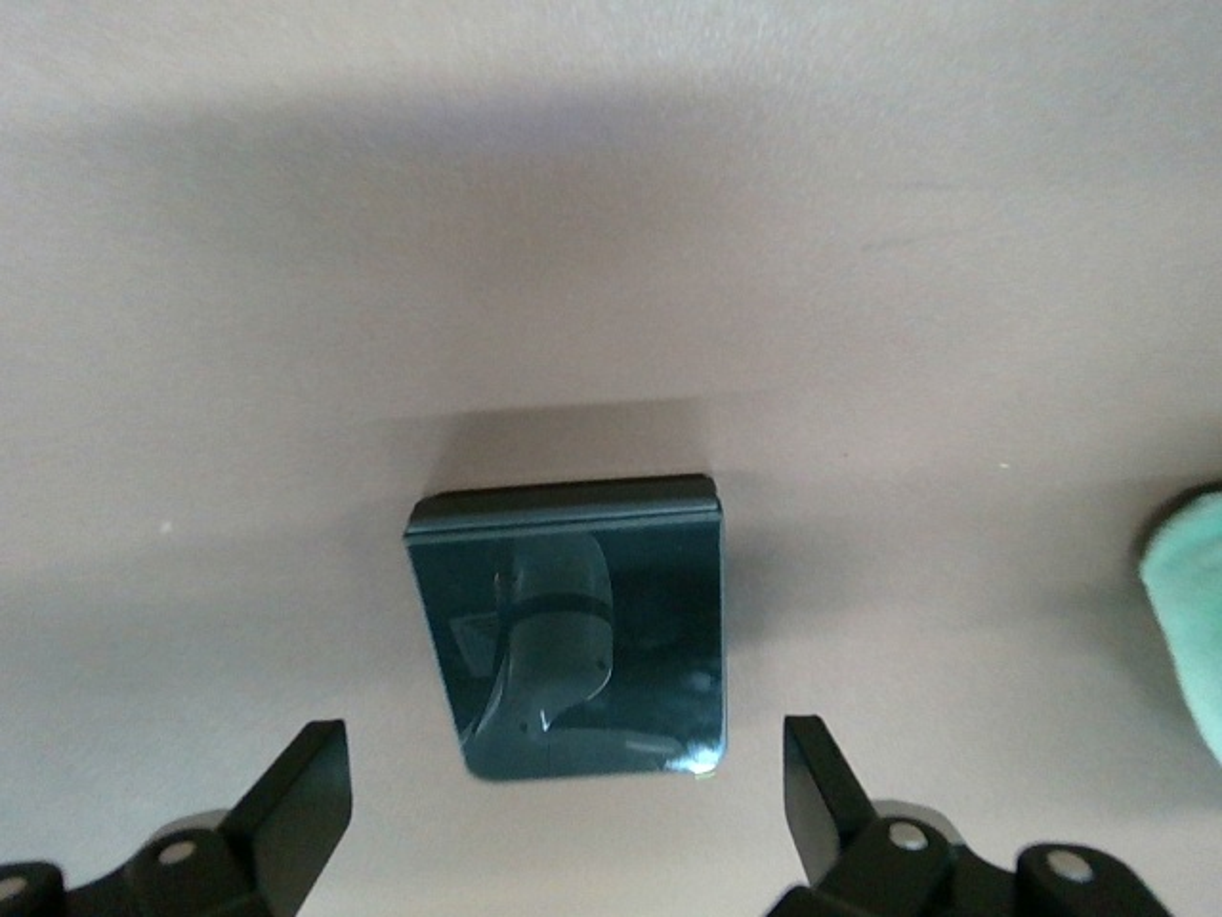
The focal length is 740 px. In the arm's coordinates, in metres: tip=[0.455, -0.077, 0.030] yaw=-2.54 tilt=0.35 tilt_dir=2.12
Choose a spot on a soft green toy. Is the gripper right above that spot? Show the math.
Soft green toy: pixel (1180, 562)
Where the gripper would land: (572, 657)
Gap right in the image ≈ 0.141 m
Gap up in the image ≈ 0.029 m
Image right, in the arm's axes = (cos(yaw), sin(yaw)) = (cos(-2.54), sin(-2.54)) = (-0.824, -0.566)
Image up, in the arm's axes = (-sin(yaw), cos(yaw)) = (0.566, -0.824)
Move = gap right × image right + gap up × image up = 0.141 × (-0.824, -0.566) + 0.029 × (0.566, -0.824) = (-0.100, -0.104) m
Goal = tip + move = (0.455, -0.077) + (-0.100, -0.104) = (0.355, -0.181) m
Length of the move = √((-0.100)² + (-0.104)²) = 0.144 m
Lined up (within 0.02 m)? 0.144 ≥ 0.02, so no
